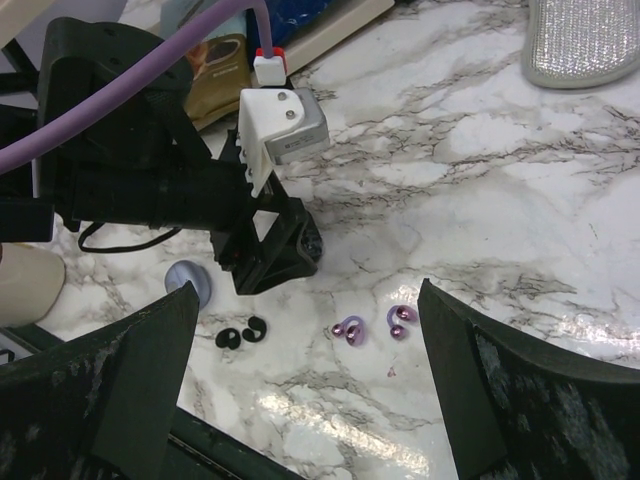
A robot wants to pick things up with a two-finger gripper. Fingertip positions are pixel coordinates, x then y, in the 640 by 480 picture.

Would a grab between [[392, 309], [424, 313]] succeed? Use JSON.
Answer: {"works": true}

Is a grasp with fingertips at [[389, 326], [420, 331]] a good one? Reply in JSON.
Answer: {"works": false, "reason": "slips"}

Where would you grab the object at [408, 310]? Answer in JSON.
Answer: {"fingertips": [[398, 325], [415, 302]]}

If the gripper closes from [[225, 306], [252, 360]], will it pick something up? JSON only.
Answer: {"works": false, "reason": "slips"}

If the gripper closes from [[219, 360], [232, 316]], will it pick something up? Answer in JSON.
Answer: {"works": true}

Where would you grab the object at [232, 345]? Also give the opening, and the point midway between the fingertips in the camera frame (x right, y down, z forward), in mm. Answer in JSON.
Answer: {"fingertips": [[215, 317], [239, 369]], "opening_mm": 65, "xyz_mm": [-100, 105, 410]}

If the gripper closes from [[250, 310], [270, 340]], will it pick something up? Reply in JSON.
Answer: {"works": false, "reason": "slips"}

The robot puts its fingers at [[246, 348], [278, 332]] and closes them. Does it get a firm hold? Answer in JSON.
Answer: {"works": false, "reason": "slips"}

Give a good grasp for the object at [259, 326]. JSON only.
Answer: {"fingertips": [[251, 338], [269, 311]]}

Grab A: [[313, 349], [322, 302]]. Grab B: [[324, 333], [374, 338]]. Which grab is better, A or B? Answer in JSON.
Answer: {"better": "B", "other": "misses"}

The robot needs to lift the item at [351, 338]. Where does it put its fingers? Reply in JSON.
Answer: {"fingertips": [[347, 359], [360, 309]]}

